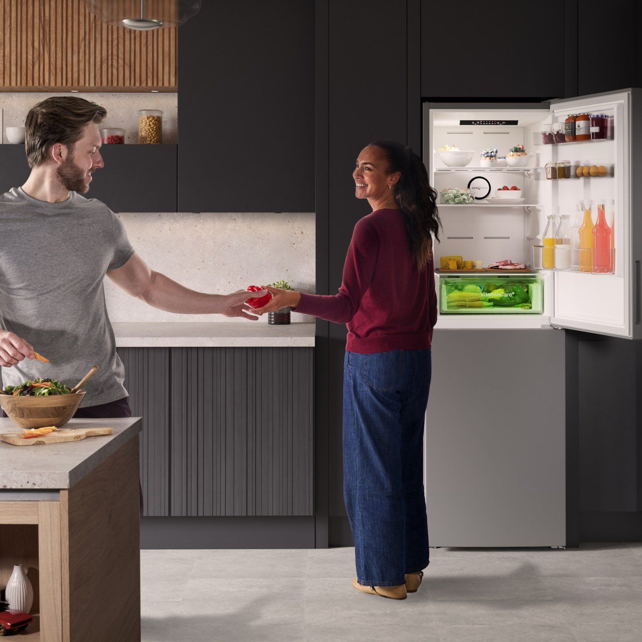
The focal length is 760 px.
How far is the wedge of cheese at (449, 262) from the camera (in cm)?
326.0
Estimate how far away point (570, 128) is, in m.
3.035
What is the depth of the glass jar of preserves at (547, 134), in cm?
312.1
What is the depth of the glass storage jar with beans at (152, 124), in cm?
355.1
